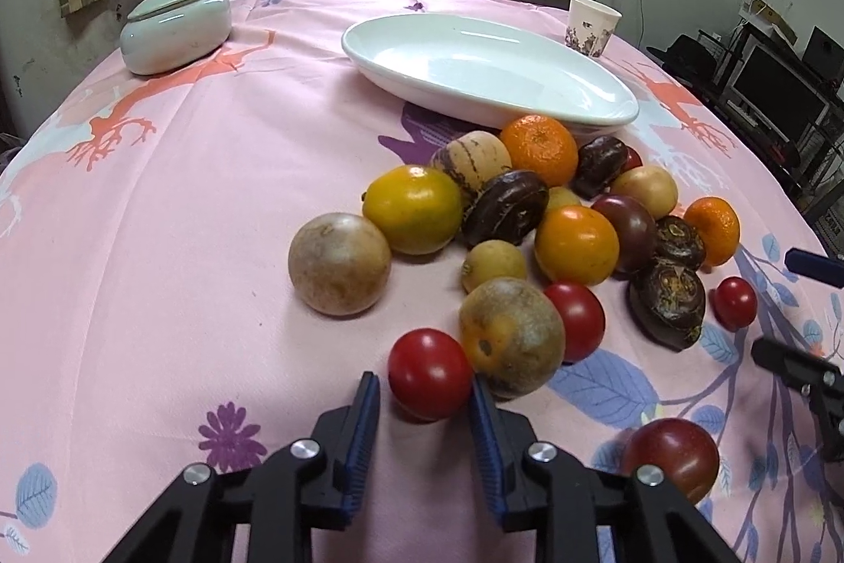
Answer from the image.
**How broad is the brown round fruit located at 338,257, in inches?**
1.5 in

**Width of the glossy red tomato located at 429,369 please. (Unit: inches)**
1.0 in

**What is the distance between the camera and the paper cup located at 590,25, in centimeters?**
33.1 cm

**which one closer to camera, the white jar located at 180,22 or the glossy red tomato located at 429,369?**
the glossy red tomato

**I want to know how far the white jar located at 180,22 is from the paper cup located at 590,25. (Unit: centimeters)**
47.4 cm

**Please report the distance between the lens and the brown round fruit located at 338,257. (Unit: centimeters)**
12.5 cm

